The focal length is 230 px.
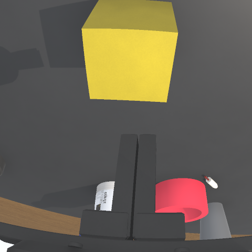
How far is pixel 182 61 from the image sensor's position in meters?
0.201

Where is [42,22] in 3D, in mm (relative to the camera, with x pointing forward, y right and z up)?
(180, -75, 89)

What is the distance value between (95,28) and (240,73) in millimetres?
151

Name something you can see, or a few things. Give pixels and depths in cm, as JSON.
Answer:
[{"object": "cup", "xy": [214, 223], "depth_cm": 41.2}, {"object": "cube", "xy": [130, 50], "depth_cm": 13.5}, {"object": "plug", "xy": [211, 182], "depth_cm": 35.6}]

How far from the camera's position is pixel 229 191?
1.333 ft

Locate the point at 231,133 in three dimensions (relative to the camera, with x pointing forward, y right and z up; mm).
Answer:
(273, 133, -10)

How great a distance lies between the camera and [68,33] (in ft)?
0.616

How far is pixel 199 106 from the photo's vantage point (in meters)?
0.242

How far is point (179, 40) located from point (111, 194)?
0.893 ft

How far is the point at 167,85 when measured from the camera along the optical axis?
0.154 metres

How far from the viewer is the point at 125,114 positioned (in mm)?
260

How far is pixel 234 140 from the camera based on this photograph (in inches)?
11.14

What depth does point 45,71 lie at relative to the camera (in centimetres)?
22.1
